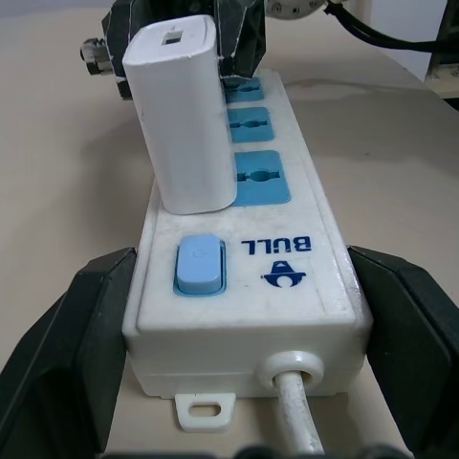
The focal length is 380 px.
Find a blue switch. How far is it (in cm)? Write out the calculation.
Position in the image: (200, 267)
Edges: (176, 264), (223, 264)
Span in the image = 223 - 176 = 47 px
Actual span: about 1.1 cm
Depth = focal length * actual span / span in the image = 380 * 1.1 / 47 = 8.9 cm
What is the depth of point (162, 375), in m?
0.093
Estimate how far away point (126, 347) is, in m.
0.088
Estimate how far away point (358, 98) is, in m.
0.242
